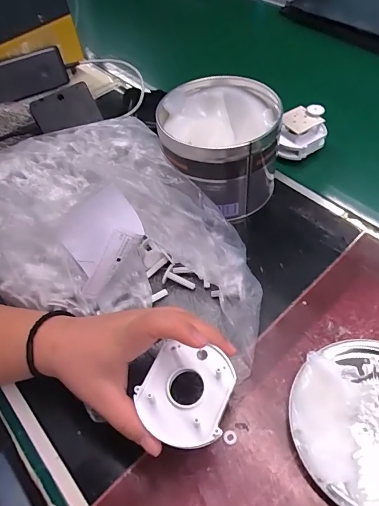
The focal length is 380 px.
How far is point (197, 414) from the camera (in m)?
0.256
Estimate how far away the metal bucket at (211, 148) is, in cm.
42.8
